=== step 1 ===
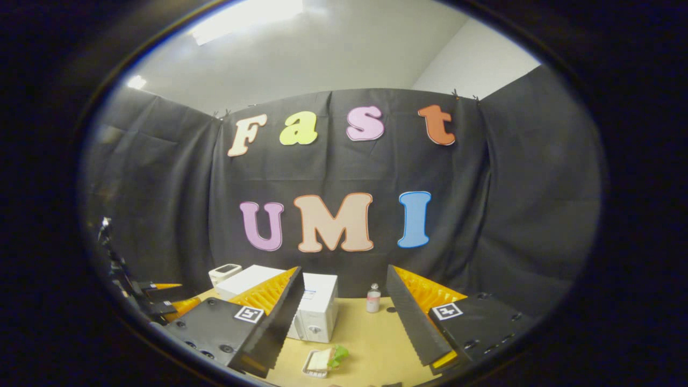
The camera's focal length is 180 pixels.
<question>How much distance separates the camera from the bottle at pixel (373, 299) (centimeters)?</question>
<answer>The bottle at pixel (373, 299) appears at a camera distance of 61.7 centimeters.</answer>
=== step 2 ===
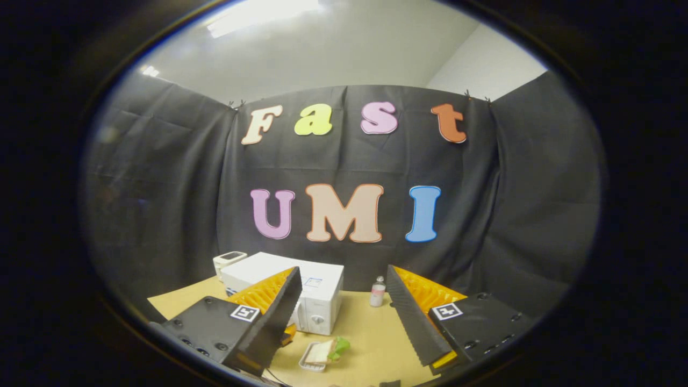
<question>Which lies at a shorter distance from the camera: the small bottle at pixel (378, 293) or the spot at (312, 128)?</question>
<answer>In this photo, of the small bottle at pixel (378, 293) and the spot at (312, 128), the one closer to the camera is the small bottle at pixel (378, 293).</answer>
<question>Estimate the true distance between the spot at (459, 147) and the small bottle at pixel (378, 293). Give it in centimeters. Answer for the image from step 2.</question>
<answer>The distance from the spot at (459, 147) to the small bottle at pixel (378, 293) is 89.4 centimeters.</answer>
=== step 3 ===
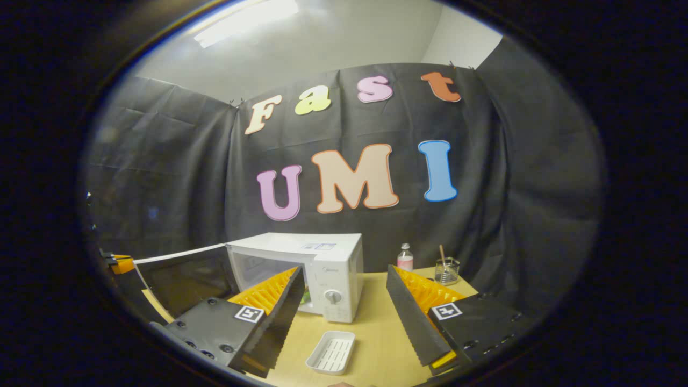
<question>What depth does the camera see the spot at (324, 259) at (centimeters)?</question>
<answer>The spot at (324, 259) lies at roughly 35.1 centimeters from the camera.</answer>
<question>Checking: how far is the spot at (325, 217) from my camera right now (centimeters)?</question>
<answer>As far as I can tell, the spot at (325, 217) is 78.1 centimeters from the camera.</answer>
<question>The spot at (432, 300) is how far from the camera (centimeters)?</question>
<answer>The spot at (432, 300) has a depth from the camera of 8.1 centimeters.</answer>
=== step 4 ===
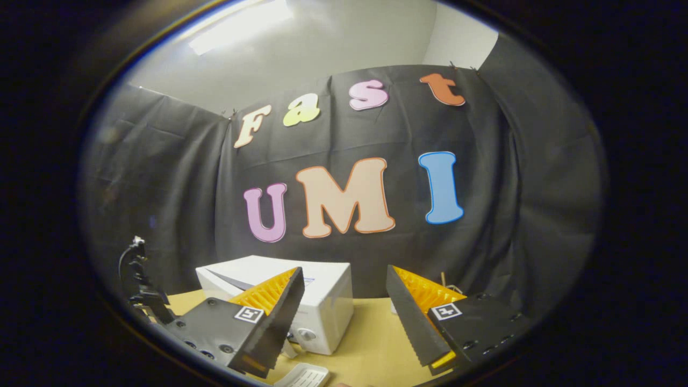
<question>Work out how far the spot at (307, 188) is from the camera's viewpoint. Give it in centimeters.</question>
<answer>The estimated depth of the spot at (307, 188) from the camera is 70.5 centimeters.</answer>
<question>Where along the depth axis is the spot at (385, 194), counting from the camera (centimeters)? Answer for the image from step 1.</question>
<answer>The image puts the spot at (385, 194) at a depth of 77.7 centimeters.</answer>
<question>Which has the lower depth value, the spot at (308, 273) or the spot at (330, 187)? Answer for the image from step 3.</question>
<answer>Out of the spot at (308, 273) and the spot at (330, 187), closest to the camera is the spot at (308, 273).</answer>
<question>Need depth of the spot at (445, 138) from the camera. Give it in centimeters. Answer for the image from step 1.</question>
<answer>The camera depth at the spot at (445, 138) is 74.3 centimeters.</answer>
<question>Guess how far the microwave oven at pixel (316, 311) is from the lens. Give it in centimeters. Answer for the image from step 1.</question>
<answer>Seen from the camera, the microwave oven at pixel (316, 311) lies at a depth of 39.8 centimeters.</answer>
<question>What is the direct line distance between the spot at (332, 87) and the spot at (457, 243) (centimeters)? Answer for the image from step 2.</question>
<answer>Taking depth into account, the spot at (332, 87) and the spot at (457, 243) are 122.9 centimeters apart.</answer>
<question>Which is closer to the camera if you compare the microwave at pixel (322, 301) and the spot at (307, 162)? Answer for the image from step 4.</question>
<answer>Between the microwave at pixel (322, 301) and the spot at (307, 162), the lens is nearest to the microwave at pixel (322, 301).</answer>
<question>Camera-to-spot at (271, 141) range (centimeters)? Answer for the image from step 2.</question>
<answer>Seen from the camera, the spot at (271, 141) lies at a depth of 89.9 centimeters.</answer>
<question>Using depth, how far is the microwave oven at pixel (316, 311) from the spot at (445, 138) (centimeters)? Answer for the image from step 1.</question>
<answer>A straight line from the microwave oven at pixel (316, 311) to the spot at (445, 138) would be 101.2 centimeters long.</answer>
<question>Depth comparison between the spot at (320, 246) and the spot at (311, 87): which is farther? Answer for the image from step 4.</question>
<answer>Depth comparison of the spot at (320, 246) and the spot at (311, 87): the farther is the spot at (311, 87).</answer>
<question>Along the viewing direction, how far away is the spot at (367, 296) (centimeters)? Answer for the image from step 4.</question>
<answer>The depth of the spot at (367, 296) is 59.2 centimeters.</answer>
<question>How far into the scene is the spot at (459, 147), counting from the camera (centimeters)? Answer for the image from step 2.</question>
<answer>Measured from the camera, the spot at (459, 147) is 72.4 centimeters away.</answer>
